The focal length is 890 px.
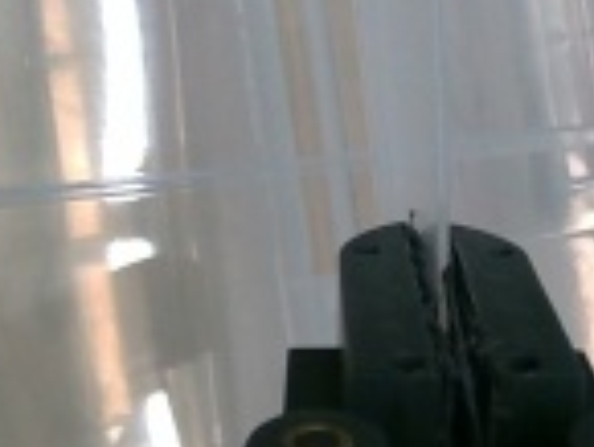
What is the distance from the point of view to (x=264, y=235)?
294 millimetres

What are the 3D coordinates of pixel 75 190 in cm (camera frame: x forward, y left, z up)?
(27.4, 6.7, 1.0)

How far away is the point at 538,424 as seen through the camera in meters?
0.08

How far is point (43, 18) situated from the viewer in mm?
275

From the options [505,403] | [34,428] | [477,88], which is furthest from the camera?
[477,88]

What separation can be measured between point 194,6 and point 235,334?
0.11 m

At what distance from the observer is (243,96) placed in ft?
0.97

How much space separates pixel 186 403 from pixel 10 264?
0.07m

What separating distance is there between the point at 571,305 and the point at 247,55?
0.15m

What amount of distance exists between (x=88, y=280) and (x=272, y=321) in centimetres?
6.0

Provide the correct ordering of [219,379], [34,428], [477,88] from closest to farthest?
[34,428]
[219,379]
[477,88]

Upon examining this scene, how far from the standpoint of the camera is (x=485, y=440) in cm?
8.0

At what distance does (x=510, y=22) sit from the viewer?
33.1 cm

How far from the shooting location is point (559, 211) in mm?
334

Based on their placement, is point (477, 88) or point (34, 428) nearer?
point (34, 428)

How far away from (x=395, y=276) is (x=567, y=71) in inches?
10.26

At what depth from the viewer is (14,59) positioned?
0.890ft

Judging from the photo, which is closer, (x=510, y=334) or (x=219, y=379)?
(x=510, y=334)

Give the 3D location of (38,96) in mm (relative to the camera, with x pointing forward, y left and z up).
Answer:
(273, 77, 38)

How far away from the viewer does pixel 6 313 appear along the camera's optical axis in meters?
0.27

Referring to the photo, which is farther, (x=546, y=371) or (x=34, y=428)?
(x=34, y=428)

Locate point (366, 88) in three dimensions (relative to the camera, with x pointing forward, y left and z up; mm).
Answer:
(310, -25, 47)
